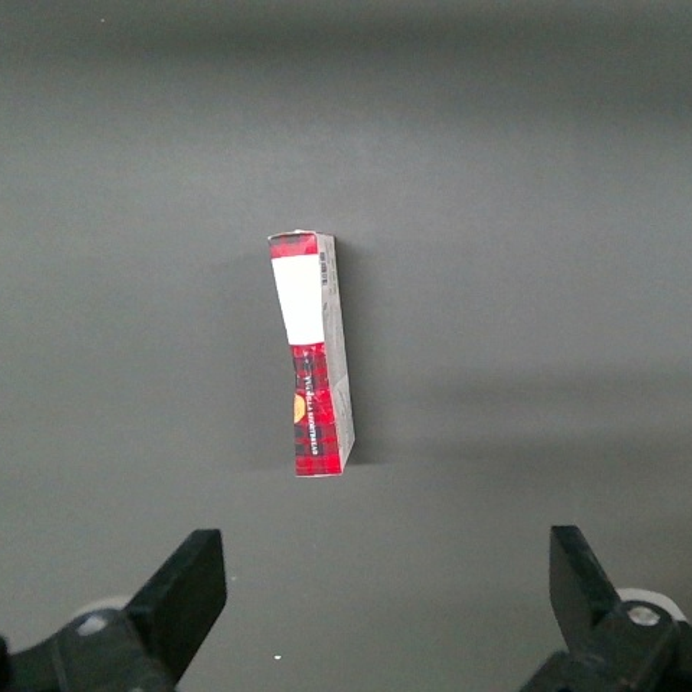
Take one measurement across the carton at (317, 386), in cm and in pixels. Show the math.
Real span ≈ 21.5 cm
Edge pixels: (300, 230), (327, 475)
Span in the image = √((327 - 300)² + (475 - 230)²) = 246 px
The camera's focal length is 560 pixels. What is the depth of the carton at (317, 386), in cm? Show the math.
Distance from the camera = focal length × real span / span in the image = 560 × 21.5 / 246 = 48.9 cm
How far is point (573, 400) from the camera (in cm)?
54.2
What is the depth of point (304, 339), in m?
0.46
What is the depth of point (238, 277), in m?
0.52
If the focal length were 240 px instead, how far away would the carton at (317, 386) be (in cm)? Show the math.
Distance from the camera = focal length × real span / span in the image = 240 × 21.5 / 246 = 21.0 cm
